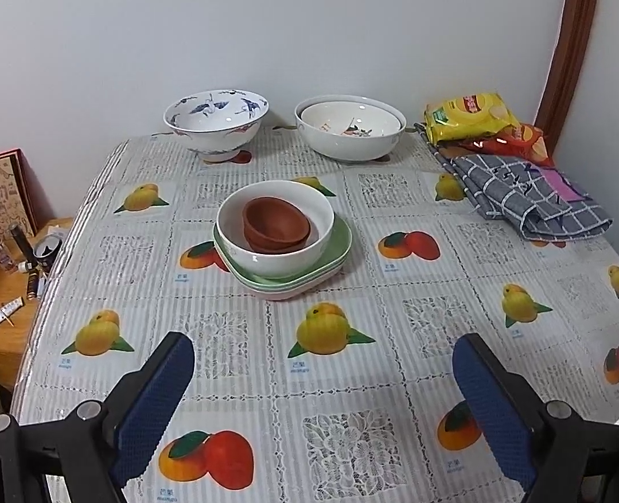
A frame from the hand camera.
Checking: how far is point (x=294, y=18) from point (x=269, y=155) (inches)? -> 10.5 in.
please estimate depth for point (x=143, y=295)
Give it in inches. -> 14.6 in.
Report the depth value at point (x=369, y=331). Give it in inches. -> 14.0 in.
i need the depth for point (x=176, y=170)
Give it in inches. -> 21.6 in.
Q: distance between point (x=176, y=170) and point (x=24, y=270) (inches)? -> 17.2 in.
